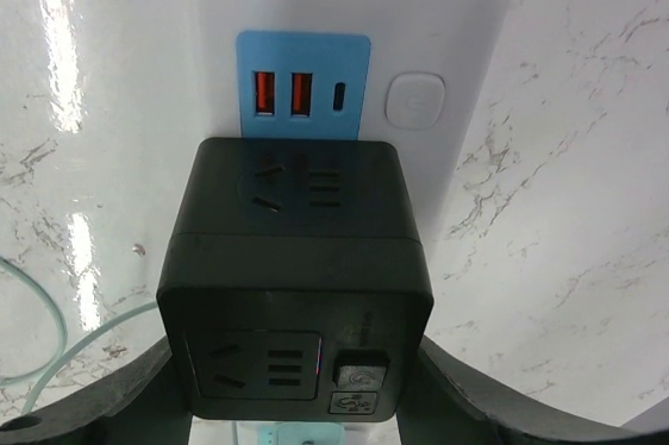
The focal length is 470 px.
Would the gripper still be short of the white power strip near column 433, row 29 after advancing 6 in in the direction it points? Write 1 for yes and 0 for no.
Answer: 0
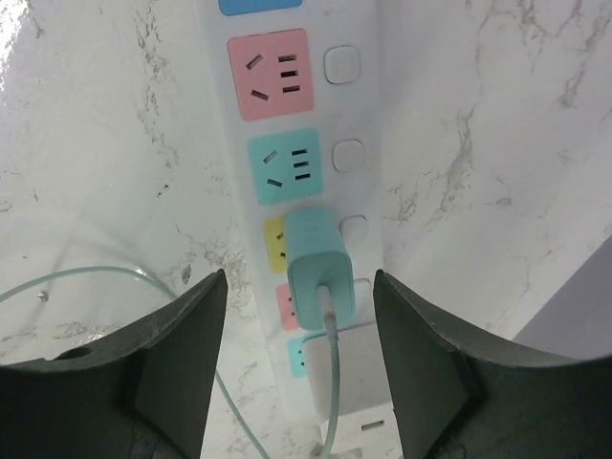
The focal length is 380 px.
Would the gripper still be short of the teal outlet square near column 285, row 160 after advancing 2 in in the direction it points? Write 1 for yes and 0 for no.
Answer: 1
